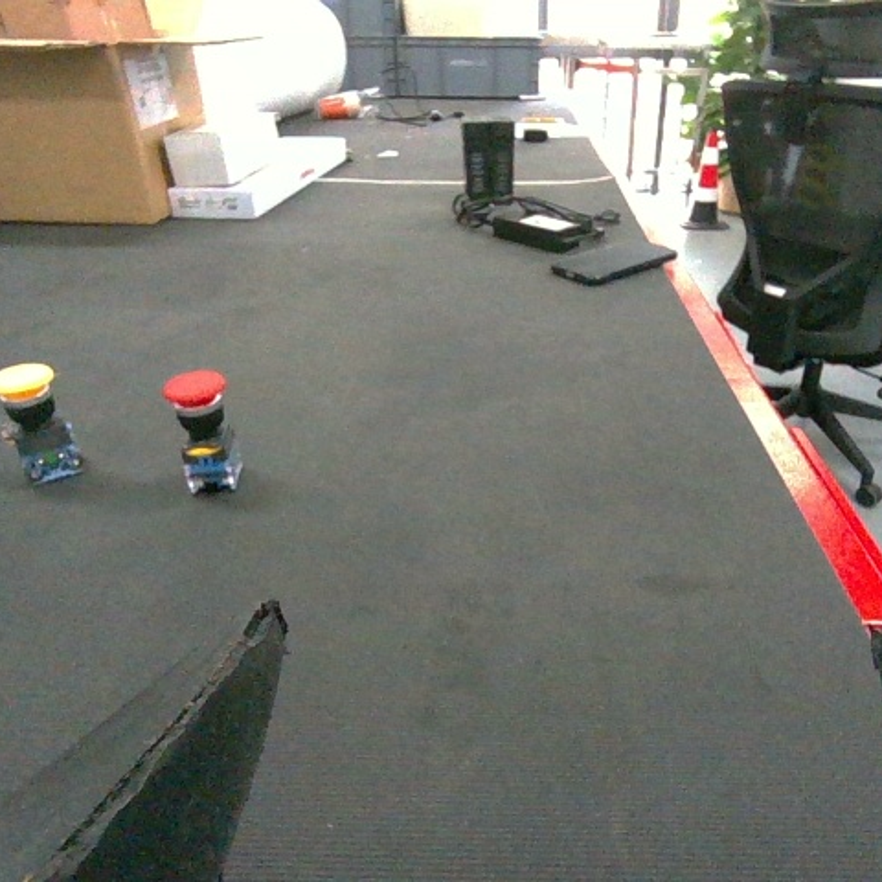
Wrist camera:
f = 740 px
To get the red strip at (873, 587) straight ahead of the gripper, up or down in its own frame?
It's down.

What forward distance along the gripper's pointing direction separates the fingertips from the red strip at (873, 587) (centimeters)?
Approx. 27.1 centimeters.

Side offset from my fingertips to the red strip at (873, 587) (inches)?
Probably 8.1 inches to the right.

